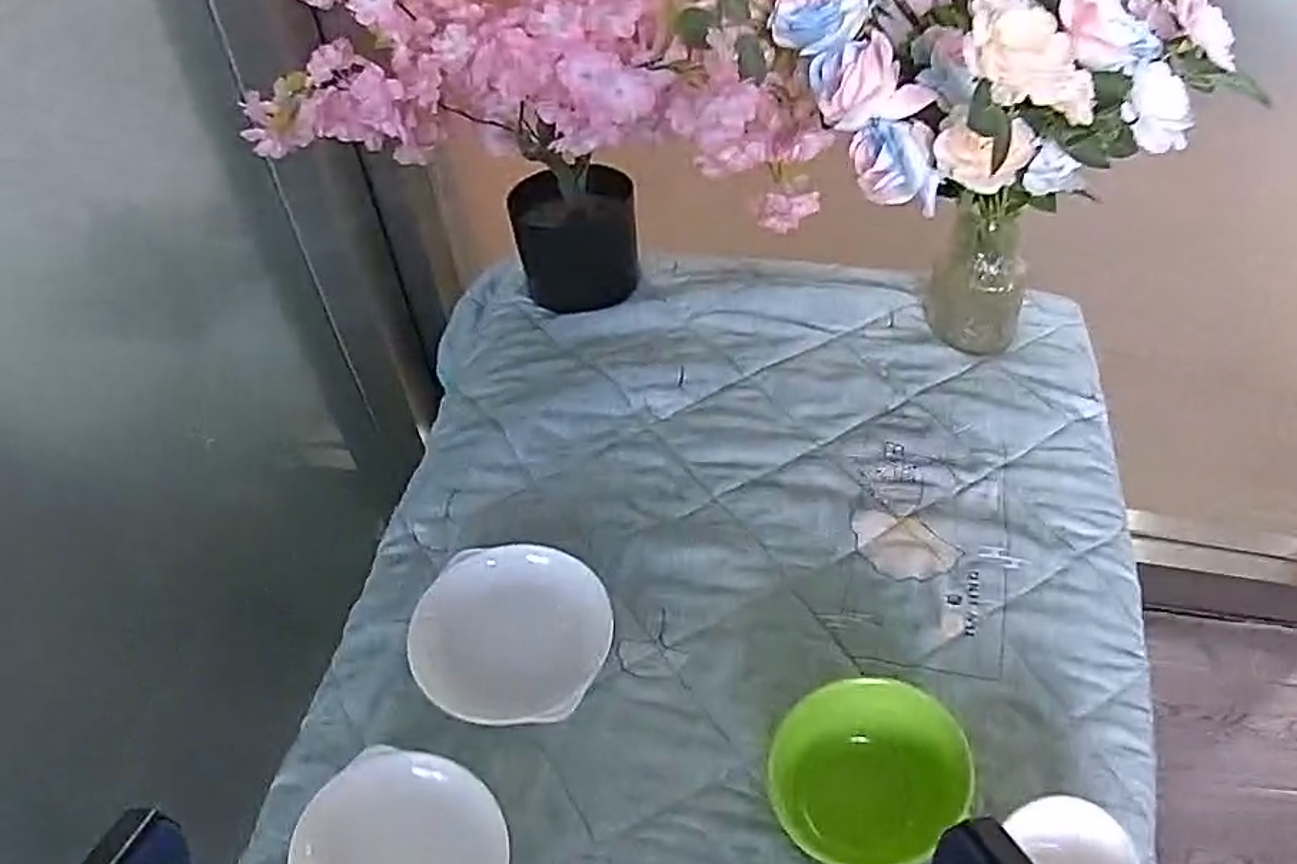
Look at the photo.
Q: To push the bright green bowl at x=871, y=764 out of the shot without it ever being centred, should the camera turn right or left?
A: left
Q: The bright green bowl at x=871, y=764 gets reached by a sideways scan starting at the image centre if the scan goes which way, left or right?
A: right
